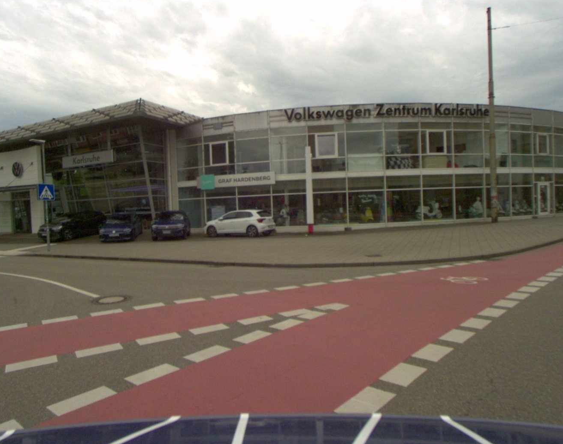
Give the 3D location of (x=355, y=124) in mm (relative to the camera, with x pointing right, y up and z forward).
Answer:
(4171, 5646, 22931)

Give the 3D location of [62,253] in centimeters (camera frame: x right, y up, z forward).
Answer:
(-981, -143, 1652)

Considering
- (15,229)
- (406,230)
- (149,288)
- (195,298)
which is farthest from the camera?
(15,229)

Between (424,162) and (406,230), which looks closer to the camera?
(406,230)

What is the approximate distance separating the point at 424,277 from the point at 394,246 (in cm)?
626

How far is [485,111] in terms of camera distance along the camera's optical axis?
24580mm

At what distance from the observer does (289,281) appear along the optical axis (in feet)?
30.8

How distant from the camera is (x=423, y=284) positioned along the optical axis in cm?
860

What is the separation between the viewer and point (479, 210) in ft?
86.7

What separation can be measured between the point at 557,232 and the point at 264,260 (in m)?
13.6

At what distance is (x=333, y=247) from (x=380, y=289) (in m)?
7.68

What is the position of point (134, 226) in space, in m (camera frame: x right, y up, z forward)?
(-8.08, -0.27, 20.60)

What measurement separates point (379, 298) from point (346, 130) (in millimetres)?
17018

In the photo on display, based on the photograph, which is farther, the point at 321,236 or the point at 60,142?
the point at 60,142

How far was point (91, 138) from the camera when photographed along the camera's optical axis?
2770cm

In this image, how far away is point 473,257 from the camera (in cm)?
1195

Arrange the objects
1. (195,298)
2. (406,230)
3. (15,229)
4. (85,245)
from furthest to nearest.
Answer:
1. (15,229)
2. (406,230)
3. (85,245)
4. (195,298)

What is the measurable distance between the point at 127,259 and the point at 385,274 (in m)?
9.27

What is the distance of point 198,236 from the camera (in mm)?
23076

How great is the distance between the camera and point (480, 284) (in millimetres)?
8462

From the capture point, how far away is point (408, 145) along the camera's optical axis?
954 inches

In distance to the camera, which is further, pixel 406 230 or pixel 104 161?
pixel 104 161

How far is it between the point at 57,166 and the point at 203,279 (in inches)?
976
